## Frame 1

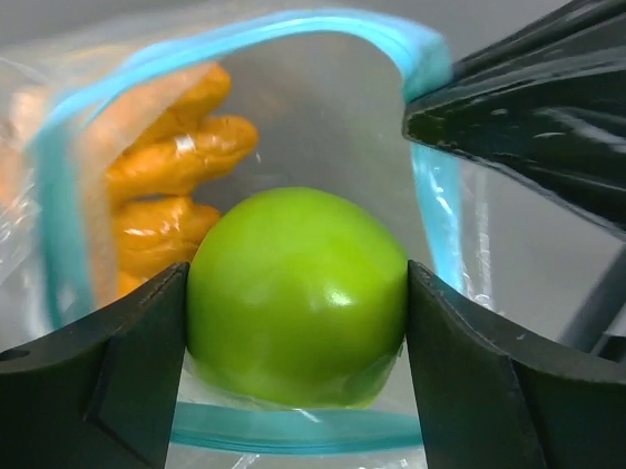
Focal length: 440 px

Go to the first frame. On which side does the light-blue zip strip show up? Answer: right
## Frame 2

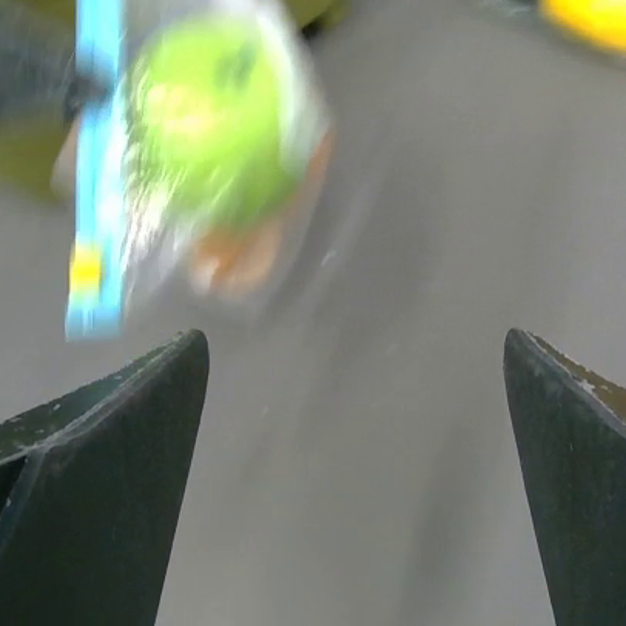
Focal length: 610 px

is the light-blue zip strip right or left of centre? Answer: left
